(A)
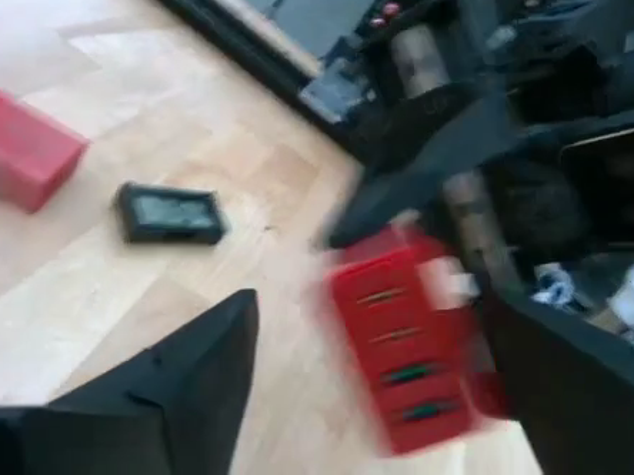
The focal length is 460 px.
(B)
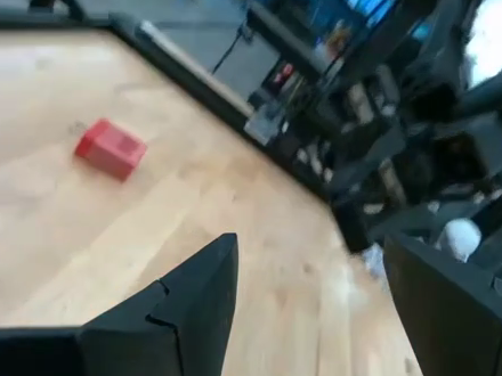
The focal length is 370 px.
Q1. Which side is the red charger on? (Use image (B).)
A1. Left.

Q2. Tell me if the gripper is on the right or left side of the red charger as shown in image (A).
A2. Right.

